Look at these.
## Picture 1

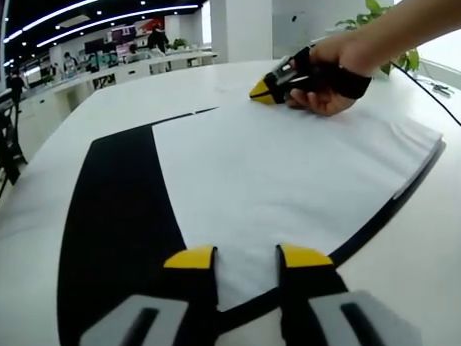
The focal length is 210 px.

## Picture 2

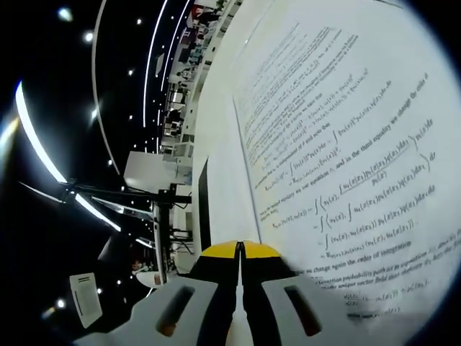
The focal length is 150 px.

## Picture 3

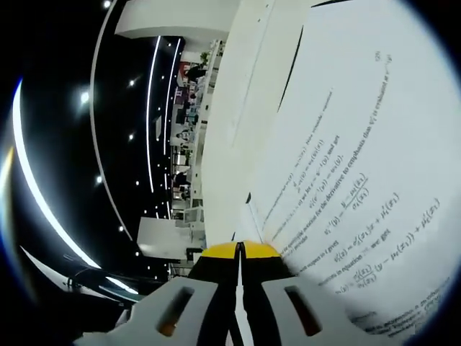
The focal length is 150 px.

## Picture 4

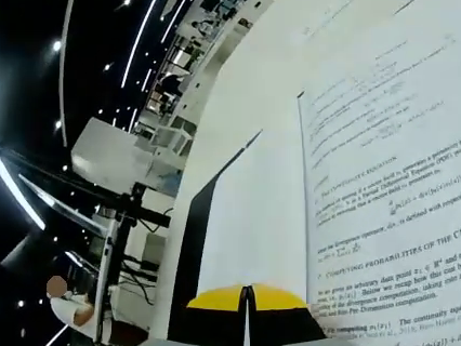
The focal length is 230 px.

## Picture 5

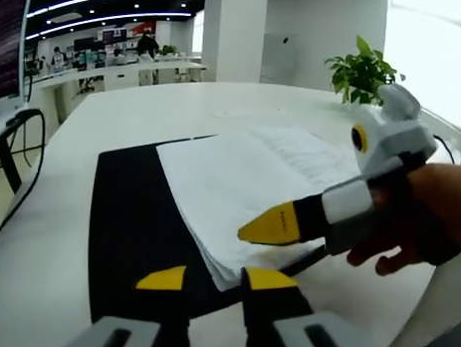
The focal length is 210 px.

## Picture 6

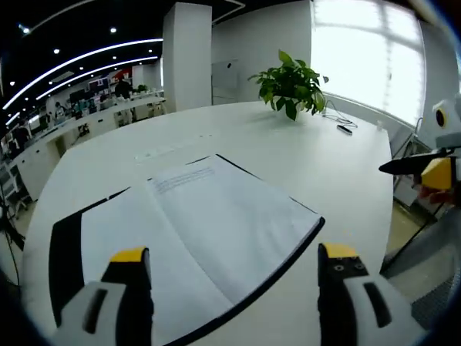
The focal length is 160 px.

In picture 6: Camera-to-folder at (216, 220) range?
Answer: ~23.7 centimetres
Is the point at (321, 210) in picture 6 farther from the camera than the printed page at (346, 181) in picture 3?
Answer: yes
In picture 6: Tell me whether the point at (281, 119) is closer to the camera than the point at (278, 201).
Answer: no
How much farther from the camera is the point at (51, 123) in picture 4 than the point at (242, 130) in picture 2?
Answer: 271.7 centimetres
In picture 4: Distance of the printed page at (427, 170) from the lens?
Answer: ~7.2 centimetres
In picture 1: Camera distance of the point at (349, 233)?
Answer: ~12.2 centimetres
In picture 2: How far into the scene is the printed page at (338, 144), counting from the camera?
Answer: ~6.0 centimetres
